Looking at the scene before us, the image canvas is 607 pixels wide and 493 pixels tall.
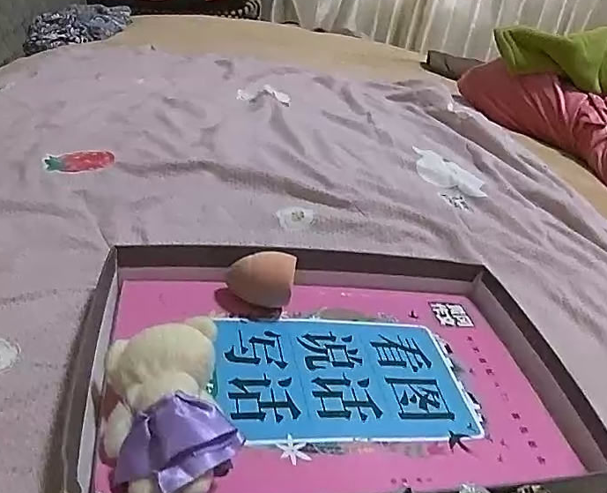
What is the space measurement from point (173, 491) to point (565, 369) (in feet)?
0.88

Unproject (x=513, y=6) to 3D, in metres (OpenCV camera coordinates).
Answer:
(1.127, -1.424, 2.681)

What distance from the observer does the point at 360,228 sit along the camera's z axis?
0.50m

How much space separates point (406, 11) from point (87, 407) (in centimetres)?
284.4

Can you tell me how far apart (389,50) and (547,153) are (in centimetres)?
76.9

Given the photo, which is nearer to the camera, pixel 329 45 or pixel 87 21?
pixel 87 21

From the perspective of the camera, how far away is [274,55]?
120.7 centimetres

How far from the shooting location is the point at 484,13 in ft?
8.83

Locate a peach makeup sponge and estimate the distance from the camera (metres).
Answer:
(260, 282), 0.369 metres

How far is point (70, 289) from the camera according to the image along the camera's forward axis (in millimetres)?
367

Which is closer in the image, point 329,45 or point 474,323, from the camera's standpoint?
point 474,323

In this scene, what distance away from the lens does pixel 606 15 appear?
106.39 inches

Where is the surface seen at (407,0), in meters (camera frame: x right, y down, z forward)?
(0.529, -1.340, 2.635)

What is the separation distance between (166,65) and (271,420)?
77.5 centimetres

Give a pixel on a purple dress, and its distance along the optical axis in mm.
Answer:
[167, 408], 230 mm

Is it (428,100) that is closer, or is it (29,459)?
(29,459)

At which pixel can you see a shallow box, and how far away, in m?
[507, 343], 0.391 m

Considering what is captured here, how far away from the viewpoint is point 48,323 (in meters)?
0.33

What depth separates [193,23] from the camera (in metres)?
1.53

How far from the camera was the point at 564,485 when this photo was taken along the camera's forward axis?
242mm
